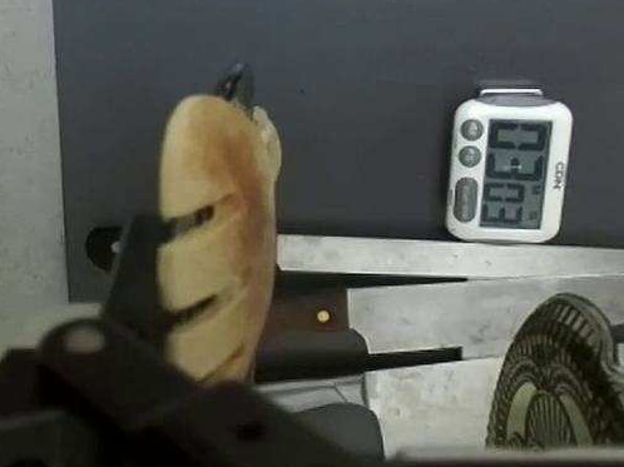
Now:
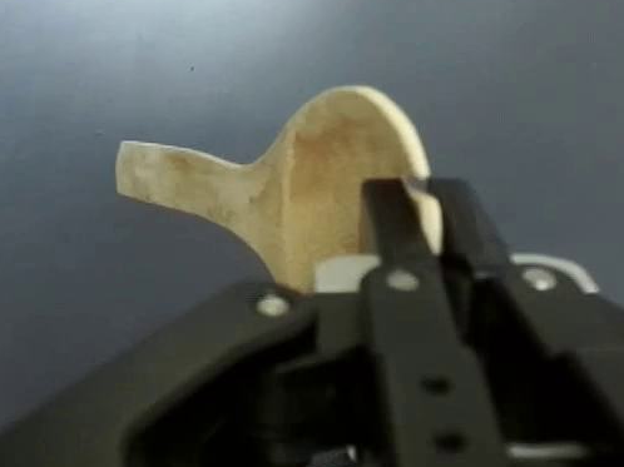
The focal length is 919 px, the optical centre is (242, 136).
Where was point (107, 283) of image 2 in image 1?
[211, 13]
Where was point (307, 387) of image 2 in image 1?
on the gripper
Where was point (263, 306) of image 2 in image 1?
on the gripper
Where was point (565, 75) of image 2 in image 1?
out of view
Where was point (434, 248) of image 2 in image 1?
on the gripper
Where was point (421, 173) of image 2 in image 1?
moved
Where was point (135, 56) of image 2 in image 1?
out of view
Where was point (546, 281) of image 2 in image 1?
on the gripper
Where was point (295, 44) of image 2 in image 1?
out of view
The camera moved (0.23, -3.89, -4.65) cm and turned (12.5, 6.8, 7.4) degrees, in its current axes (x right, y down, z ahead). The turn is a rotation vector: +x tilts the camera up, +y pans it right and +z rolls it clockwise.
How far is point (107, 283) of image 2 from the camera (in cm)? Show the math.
Same point in image 1: (211, 13)
Lens distortion: small
Corrected for the turn = (211, 13) rotated by (-12.5, -6.8, -7.4) degrees = (98, 226)
Shift in y = 226 - 283 = -57 px
Pixels from centre = 226 - 136 = 90 px
Depth = (focal length * move down - pixels from centre * move ahead) / shift = (919 * (-3.89) - 90 * (-4.65)) / (-57) = (-3574.91 - (-418.5)) / (-57) = -3156.41 / (-57) = 55.4 cm
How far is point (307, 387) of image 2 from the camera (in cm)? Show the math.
Same point in image 1: it moves with the camera, so can't triangulate
Estimated depth ~ 12.1 cm
